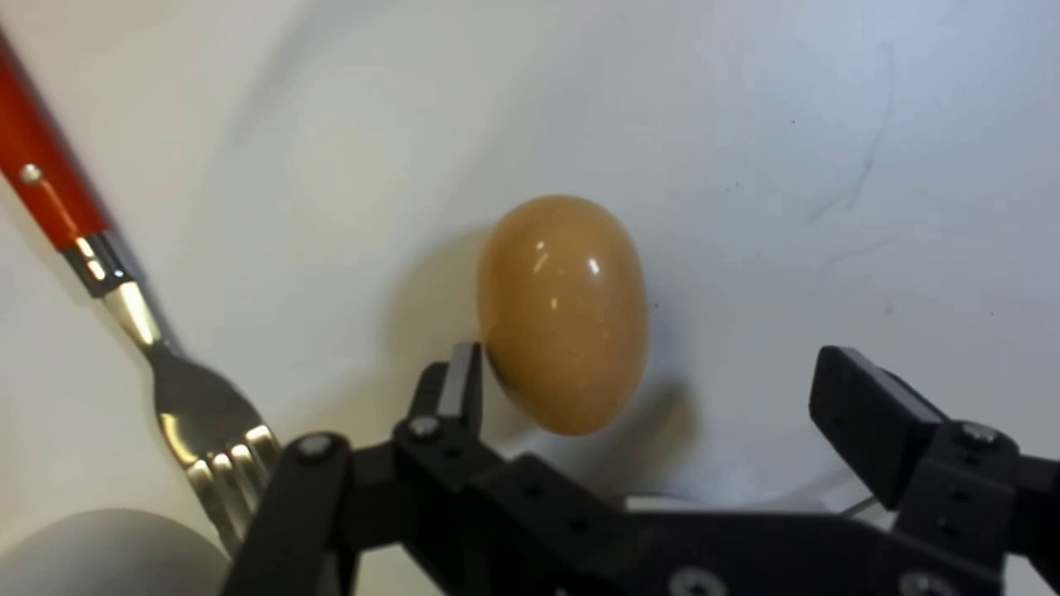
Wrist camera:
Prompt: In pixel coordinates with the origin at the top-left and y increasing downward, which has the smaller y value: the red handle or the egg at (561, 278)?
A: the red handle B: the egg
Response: A

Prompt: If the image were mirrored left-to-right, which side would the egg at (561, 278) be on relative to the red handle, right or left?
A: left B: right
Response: A

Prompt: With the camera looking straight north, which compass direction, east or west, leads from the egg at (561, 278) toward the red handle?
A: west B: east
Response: A

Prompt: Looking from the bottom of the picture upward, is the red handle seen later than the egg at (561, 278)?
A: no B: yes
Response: B

